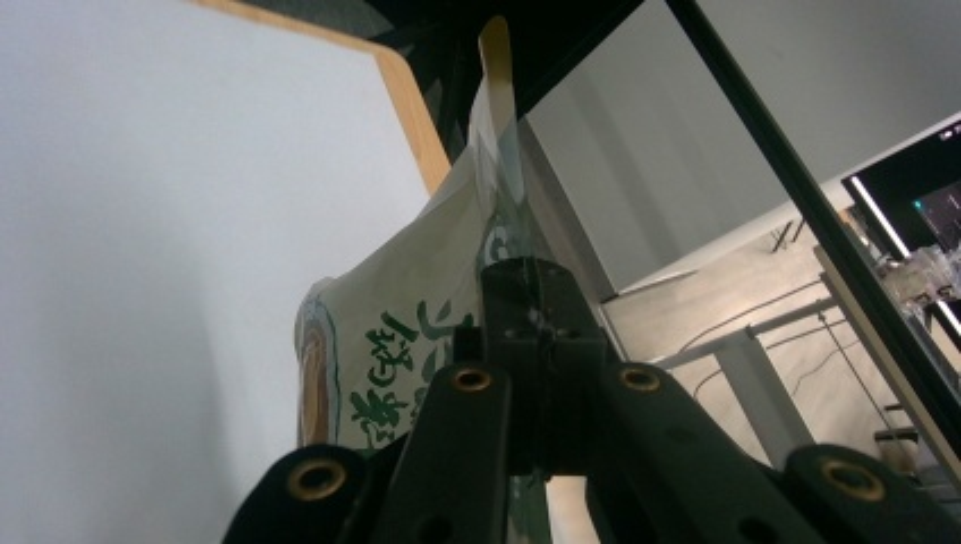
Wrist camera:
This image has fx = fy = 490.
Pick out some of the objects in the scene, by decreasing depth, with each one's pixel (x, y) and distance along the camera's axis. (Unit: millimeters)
1. black monitor: [907, 198]; 1167 mm
2. black metal frame: [939, 400]; 673 mm

